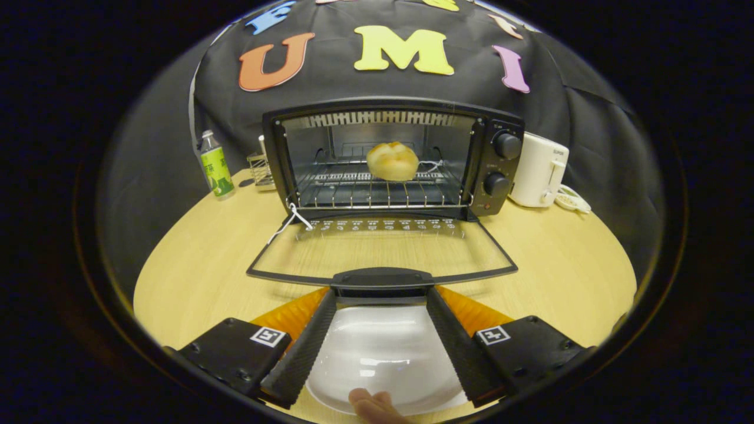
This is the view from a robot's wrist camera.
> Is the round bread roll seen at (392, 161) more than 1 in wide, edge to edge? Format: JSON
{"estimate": true}
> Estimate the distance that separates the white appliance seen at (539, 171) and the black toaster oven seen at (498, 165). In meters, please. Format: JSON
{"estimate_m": 0.148}
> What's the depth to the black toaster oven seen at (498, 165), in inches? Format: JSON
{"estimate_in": 8.1}
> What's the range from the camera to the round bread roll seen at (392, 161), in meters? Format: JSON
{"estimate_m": 0.215}
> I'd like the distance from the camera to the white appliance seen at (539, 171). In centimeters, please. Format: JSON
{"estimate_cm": 25.0}
